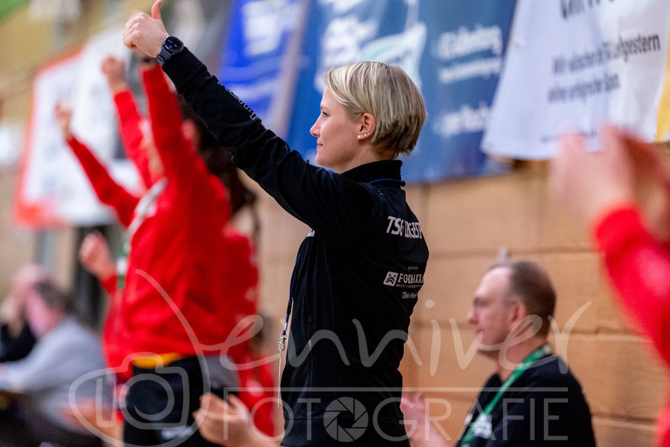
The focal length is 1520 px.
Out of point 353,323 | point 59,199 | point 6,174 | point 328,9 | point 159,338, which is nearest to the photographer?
point 353,323

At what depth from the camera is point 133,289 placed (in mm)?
5247

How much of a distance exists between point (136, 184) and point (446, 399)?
4.18 metres

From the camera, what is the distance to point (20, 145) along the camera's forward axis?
16557 mm

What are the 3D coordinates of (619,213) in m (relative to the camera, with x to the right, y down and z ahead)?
(0.36, -0.01, 1.91)

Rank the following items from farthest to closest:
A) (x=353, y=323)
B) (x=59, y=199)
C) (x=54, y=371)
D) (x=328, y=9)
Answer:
(x=59, y=199)
(x=54, y=371)
(x=328, y=9)
(x=353, y=323)

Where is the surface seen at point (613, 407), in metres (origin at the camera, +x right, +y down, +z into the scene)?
(0.99, 0.65, 5.41)

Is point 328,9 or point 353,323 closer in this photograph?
point 353,323

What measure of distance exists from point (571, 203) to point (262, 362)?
17.8 ft

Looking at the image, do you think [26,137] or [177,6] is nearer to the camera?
[177,6]

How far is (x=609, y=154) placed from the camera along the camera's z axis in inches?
79.3

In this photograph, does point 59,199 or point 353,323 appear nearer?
point 353,323

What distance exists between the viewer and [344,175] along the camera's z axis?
11.1 ft

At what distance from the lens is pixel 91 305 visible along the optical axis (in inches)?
567

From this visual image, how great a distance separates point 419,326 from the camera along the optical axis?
23.6ft

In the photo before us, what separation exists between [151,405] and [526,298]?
1309 mm

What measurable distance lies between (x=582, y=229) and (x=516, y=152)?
1.38 feet

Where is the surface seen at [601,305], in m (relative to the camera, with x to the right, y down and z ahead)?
(0.97, 0.30, 5.54)

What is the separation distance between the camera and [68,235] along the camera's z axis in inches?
584

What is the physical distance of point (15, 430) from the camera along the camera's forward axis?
10.3 m

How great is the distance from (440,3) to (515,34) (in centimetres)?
84

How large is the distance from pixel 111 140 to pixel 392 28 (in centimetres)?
473

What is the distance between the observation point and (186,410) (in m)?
4.97
